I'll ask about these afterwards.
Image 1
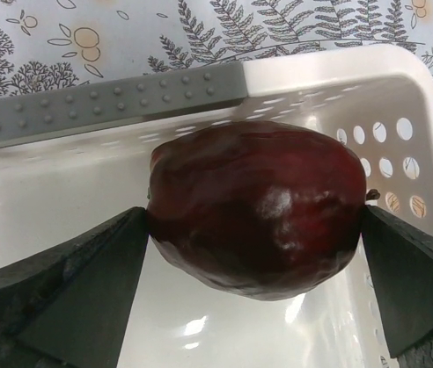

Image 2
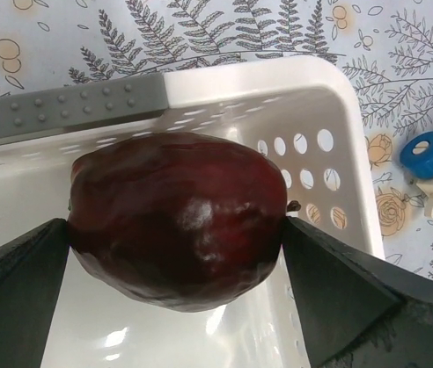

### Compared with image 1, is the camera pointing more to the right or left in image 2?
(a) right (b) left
(a) right

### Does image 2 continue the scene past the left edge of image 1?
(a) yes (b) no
(b) no

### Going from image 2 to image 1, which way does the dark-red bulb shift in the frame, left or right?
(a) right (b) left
(a) right

